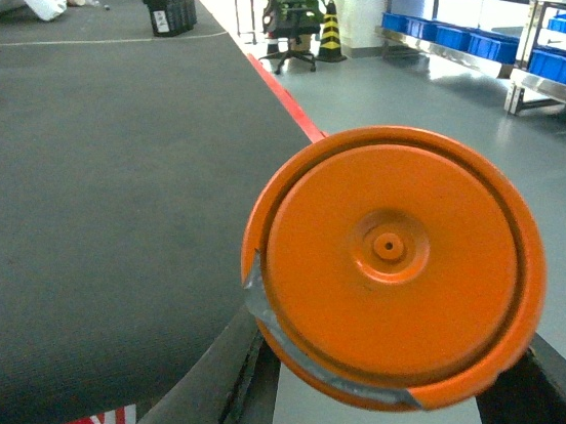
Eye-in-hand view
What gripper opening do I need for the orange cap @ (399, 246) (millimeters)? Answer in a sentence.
From the image, the width of the orange cap @ (399, 246) is estimated at 49 mm.

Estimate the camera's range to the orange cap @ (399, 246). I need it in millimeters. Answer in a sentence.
The camera is separated from the orange cap @ (399, 246) by 67 mm.

